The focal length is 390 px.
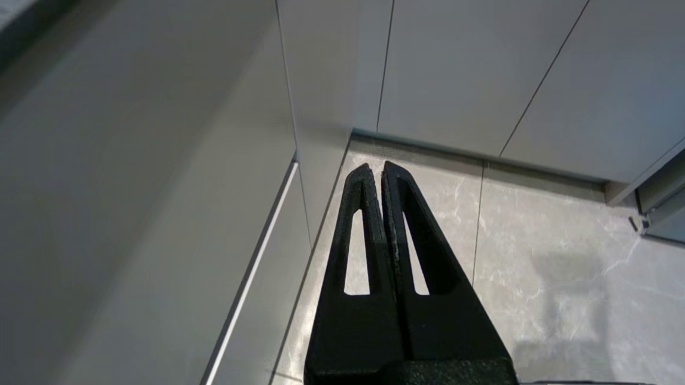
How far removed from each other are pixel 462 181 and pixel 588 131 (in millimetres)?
315

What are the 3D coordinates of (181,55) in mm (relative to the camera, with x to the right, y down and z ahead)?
(-93, -78, 221)

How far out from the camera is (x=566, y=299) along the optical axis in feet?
2.969

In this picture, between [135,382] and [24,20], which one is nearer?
[24,20]

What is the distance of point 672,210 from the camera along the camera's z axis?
2.948 feet

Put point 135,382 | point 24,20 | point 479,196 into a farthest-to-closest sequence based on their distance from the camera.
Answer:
point 479,196
point 135,382
point 24,20

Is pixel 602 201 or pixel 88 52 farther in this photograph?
pixel 602 201

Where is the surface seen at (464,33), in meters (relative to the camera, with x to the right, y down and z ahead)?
(0.227, -0.300, 0.736)

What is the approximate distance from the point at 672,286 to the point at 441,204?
0.572 m

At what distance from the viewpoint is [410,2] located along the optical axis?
71.0cm

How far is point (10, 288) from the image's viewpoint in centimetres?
14.4

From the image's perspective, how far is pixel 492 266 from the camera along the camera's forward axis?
940 millimetres

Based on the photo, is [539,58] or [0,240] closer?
[0,240]

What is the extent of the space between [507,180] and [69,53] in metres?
1.064

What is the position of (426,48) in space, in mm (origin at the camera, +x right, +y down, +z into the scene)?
(166, -289, 784)

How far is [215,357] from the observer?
376 millimetres

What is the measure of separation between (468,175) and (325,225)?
0.424 m

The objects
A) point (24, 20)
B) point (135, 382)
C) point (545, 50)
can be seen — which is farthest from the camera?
point (545, 50)

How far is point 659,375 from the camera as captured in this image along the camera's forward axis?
2.722ft

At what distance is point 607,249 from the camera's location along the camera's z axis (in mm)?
969

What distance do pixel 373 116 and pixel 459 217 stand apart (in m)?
0.341

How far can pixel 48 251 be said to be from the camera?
0.158 meters

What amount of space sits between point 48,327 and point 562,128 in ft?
3.128
